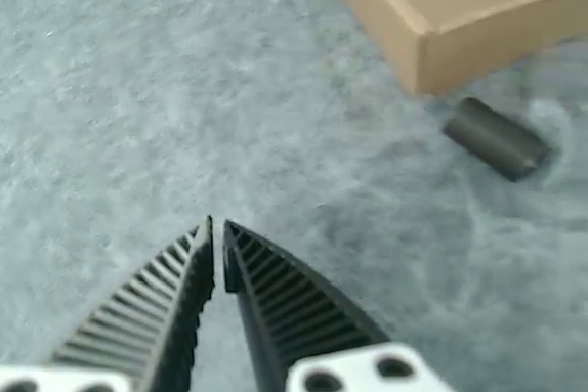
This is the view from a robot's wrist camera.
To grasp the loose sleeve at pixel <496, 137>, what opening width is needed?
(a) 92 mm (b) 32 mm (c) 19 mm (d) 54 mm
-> (c) 19 mm
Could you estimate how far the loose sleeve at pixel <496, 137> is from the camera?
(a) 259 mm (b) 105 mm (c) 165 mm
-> (c) 165 mm
